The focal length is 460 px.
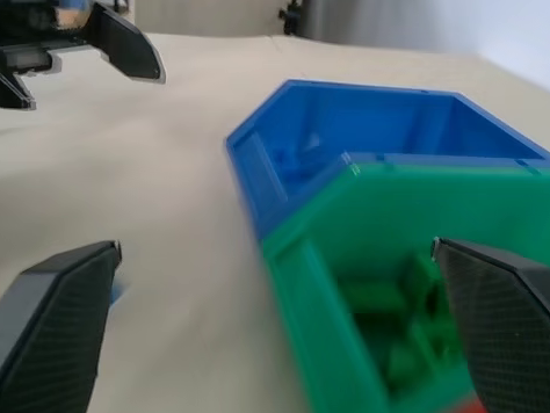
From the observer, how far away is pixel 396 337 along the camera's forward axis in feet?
0.72

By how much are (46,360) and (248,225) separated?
232 mm

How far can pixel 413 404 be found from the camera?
13.8 cm

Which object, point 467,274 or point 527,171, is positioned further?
point 527,171

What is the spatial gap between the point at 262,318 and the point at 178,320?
42mm

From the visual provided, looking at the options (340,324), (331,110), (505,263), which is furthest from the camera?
(331,110)

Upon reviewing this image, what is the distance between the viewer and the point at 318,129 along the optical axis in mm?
330

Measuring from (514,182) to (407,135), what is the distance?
0.12 metres

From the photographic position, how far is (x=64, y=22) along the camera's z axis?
27.4 centimetres

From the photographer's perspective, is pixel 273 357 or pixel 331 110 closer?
pixel 273 357

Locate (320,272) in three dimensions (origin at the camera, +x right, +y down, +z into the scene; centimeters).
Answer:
(2.0, 2.8, 20.0)

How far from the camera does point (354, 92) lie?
324 mm

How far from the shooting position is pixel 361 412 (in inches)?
5.88

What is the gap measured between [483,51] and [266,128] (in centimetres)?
68.7

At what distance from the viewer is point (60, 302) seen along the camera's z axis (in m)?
0.07

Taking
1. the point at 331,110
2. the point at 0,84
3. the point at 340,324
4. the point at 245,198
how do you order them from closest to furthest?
the point at 340,324 < the point at 0,84 < the point at 245,198 < the point at 331,110

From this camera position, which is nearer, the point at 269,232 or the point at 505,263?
the point at 505,263

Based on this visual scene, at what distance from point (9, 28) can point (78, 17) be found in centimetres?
3.9

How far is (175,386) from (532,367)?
0.15 meters

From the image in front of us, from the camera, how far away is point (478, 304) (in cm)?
8.6

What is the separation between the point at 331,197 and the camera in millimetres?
217

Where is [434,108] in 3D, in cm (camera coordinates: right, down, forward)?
(11.8, -7.3, 34.7)

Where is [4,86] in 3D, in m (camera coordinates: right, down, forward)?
(-0.135, -0.060, 0.224)
